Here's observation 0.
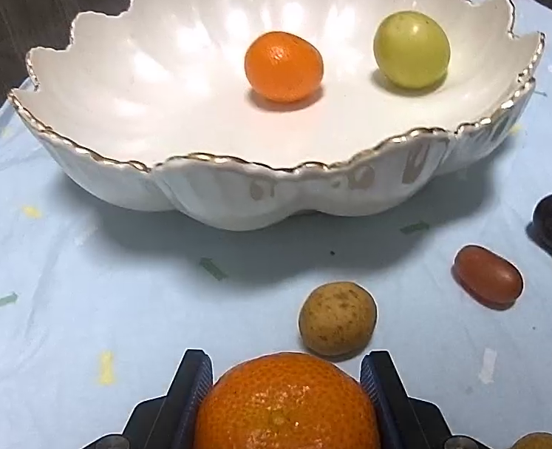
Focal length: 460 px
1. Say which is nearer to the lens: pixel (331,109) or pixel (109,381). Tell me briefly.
Pixel (109,381) is nearer the lens.
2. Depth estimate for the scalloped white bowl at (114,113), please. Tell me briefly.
Maybe 0.262 m.
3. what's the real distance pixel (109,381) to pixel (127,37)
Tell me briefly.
Around 0.240 m, point to point.
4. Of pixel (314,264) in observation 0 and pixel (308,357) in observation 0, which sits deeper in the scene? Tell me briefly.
It's pixel (314,264) in observation 0.
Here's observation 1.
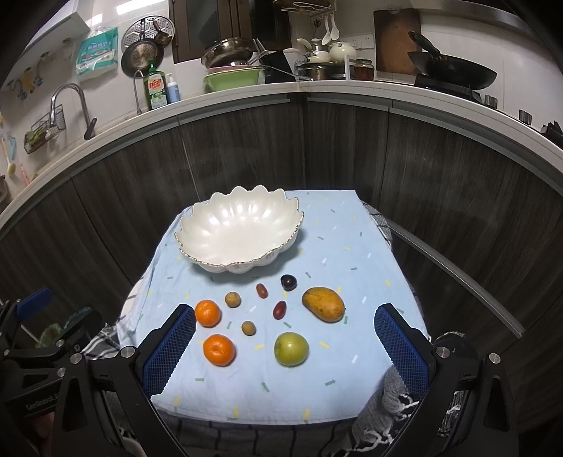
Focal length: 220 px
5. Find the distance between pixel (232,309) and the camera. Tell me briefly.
Around 0.359 m.
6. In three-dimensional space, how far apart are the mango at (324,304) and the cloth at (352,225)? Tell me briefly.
My estimate is 0.254 m.
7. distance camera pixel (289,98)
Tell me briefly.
That's 0.658 m.
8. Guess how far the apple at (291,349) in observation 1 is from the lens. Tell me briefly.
Roughly 0.258 m from the viewpoint.
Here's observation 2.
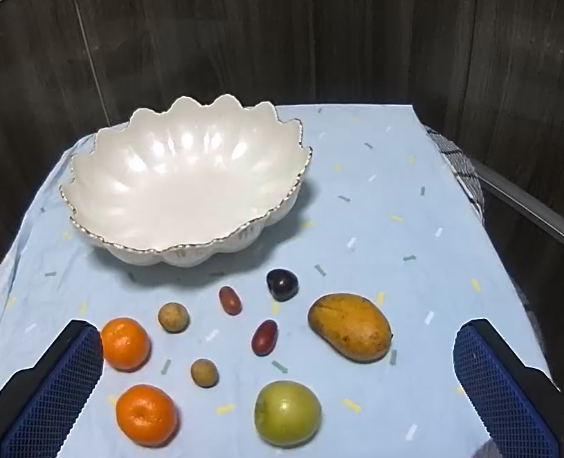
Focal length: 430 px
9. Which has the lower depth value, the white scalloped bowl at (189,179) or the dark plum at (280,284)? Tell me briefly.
I'd say the dark plum.
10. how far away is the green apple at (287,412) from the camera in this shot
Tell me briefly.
Maybe 0.271 m.
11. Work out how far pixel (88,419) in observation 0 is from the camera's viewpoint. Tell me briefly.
That's 0.141 m.
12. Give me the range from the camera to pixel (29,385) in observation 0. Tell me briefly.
Looks like 0.152 m.
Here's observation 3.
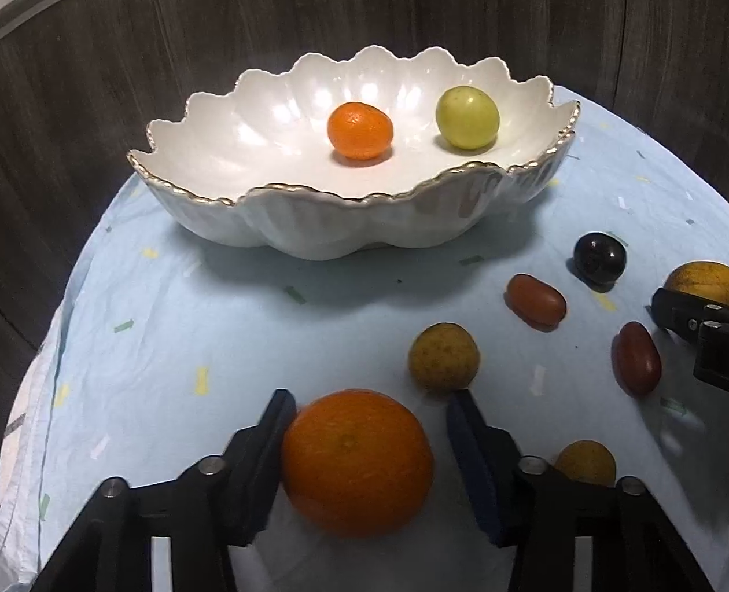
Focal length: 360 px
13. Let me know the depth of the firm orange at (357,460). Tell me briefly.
It's roughly 0.082 m from the lens.
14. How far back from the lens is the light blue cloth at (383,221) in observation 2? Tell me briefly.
The depth is 0.458 m.
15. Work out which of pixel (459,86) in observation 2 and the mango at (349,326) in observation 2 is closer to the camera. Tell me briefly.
The mango at (349,326) in observation 2 is closest.
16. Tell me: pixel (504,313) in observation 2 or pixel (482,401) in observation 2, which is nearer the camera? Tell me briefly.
Pixel (482,401) in observation 2 is closer to the camera.
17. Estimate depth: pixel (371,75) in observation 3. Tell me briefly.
It's 0.293 m away.
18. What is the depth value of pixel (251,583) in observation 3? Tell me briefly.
0.084 m from the camera.
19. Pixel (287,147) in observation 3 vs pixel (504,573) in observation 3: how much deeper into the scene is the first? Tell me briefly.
0.194 m, approximately.
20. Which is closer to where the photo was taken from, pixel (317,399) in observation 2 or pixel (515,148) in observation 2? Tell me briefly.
Pixel (317,399) in observation 2, I think.
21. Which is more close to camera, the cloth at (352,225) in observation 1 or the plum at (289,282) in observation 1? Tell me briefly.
It looks like the plum is nearer.
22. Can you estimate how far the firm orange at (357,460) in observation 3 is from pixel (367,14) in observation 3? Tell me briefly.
approx 0.638 m
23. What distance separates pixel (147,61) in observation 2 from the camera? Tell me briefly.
Approximately 0.667 m.
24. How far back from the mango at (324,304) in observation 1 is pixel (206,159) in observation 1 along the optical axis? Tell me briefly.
I'd say 0.321 m.
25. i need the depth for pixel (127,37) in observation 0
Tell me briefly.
Roughly 0.292 m from the viewpoint.
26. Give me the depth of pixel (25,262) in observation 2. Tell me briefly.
Looks like 0.436 m.
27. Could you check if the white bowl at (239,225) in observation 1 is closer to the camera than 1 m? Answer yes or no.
Yes.
